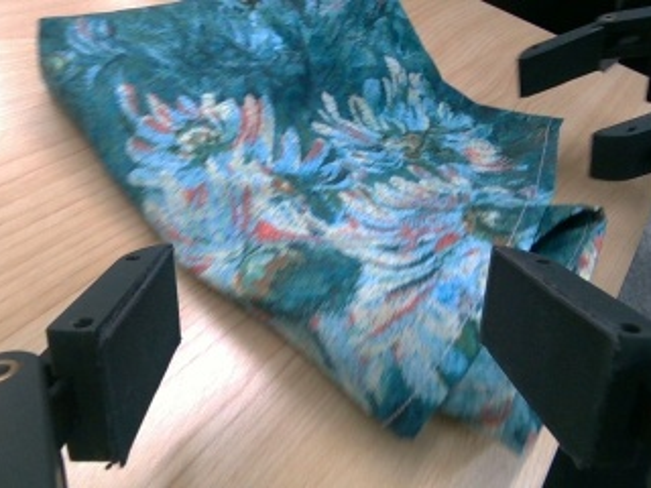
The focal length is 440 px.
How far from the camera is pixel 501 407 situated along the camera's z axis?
13.1 centimetres

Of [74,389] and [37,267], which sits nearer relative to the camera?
[74,389]

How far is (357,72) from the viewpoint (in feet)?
0.796

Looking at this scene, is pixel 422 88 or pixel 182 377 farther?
pixel 422 88

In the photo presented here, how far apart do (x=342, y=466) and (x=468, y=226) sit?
0.088 meters

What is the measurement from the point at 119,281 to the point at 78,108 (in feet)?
0.440

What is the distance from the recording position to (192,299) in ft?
0.506

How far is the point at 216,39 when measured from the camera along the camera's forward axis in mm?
220

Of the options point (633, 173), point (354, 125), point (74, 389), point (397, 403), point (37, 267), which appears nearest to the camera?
point (74, 389)

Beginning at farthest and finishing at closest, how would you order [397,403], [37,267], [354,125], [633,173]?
[354,125]
[633,173]
[37,267]
[397,403]

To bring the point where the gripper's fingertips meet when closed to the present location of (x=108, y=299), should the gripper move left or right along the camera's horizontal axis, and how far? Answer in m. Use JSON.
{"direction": "left", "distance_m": 0.036}

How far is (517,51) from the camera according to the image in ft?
1.233

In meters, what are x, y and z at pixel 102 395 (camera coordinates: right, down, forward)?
(-0.032, 0.022, 0.061)

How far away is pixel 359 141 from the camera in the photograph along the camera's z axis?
0.230 metres

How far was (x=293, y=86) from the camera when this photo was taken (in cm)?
22.3

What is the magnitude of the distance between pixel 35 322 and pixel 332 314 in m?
0.096

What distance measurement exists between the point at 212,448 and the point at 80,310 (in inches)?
3.04

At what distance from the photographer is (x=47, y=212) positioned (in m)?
0.163

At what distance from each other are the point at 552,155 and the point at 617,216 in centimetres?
7.0

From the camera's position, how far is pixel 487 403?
0.130m

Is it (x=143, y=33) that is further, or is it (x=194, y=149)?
(x=143, y=33)

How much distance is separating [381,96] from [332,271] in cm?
14.3

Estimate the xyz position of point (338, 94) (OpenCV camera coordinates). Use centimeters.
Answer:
(0.7, -8.3, 24.5)

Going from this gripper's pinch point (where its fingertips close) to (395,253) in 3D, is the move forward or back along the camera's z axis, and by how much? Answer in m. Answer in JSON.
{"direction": "forward", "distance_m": 0.039}

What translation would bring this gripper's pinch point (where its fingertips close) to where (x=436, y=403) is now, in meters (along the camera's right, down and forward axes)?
(0.028, 0.036, 0.007)

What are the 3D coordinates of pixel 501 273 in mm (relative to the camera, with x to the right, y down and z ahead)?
(31, 5, 81)

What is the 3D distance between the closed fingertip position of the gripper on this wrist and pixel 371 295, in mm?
23
